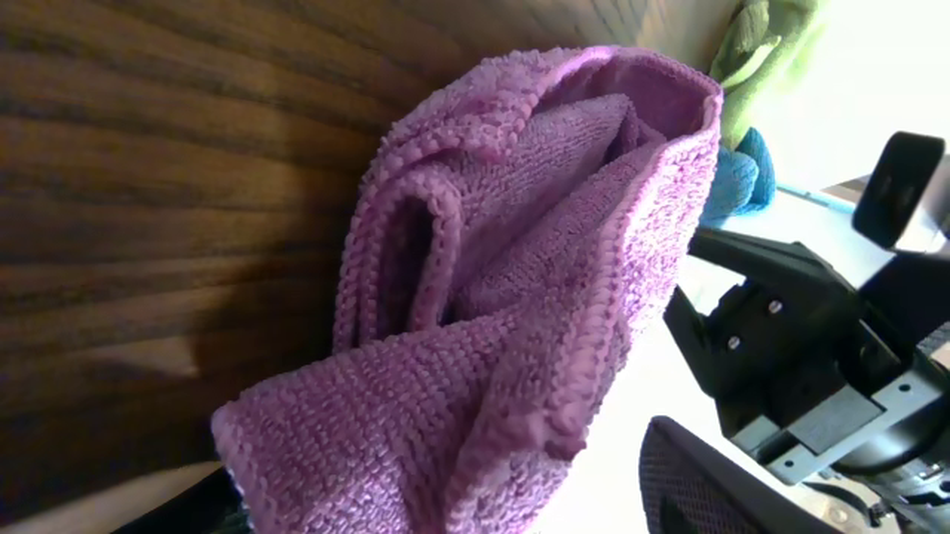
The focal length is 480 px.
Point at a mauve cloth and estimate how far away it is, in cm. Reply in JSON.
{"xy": [539, 177], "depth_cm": 8.5}
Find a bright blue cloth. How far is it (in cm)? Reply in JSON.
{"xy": [744, 183], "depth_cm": 37.9}
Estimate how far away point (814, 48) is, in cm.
39.6
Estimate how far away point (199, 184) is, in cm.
5.5
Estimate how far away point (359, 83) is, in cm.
7.0
